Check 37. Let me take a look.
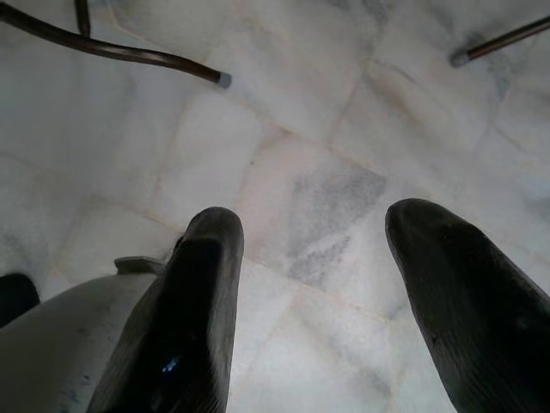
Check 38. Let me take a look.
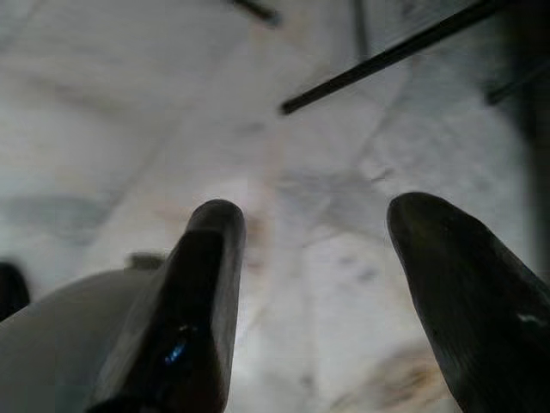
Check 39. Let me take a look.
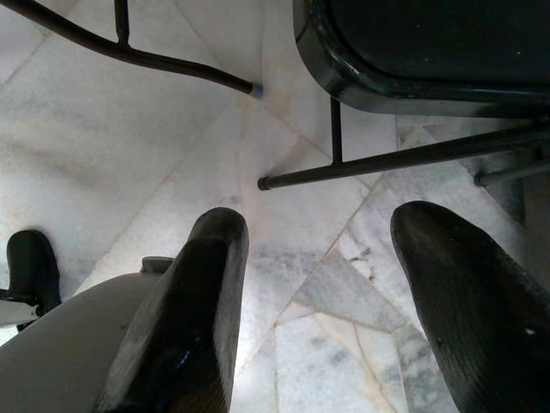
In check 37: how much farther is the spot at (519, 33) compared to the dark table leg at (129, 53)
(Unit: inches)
5.5
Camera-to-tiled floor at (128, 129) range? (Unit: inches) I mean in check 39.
23.9
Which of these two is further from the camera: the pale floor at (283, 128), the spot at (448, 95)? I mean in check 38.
spot at (448, 95)
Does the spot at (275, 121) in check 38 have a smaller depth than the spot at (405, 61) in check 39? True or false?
false
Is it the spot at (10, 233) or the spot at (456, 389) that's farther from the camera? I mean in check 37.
spot at (10, 233)
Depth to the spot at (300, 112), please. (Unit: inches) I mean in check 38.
26.1
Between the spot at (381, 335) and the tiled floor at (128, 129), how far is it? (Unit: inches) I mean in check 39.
23.6
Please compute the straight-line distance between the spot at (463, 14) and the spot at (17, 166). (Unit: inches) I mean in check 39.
26.4
